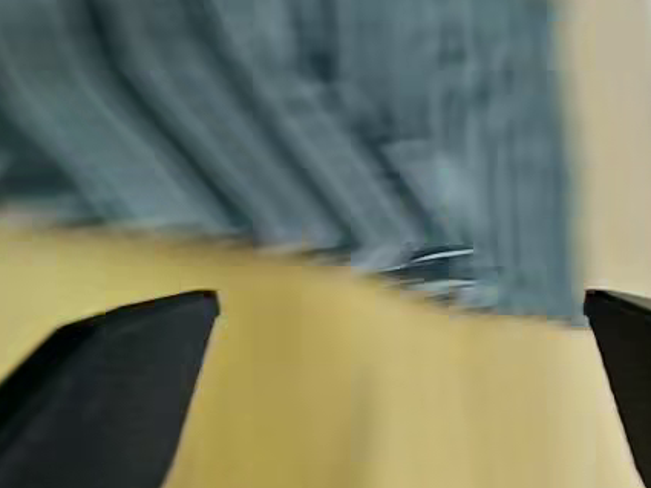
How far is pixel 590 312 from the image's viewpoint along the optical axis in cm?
9.1

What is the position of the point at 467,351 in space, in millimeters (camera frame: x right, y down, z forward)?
(81, 61, 256)

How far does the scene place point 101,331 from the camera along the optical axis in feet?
0.215

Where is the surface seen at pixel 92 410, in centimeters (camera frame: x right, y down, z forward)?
(-3.0, 2.2, 6.2)

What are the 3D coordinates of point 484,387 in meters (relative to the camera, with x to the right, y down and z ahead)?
(0.093, 0.084, 0.262)

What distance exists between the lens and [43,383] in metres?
0.057

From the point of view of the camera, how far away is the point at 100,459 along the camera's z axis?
2.48 inches

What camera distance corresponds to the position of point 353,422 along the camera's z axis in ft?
0.654

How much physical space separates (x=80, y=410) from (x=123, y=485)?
0.053ft

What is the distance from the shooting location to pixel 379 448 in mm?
206

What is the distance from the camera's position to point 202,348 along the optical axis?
95mm

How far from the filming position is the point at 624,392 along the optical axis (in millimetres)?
79

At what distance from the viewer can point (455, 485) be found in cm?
23.3
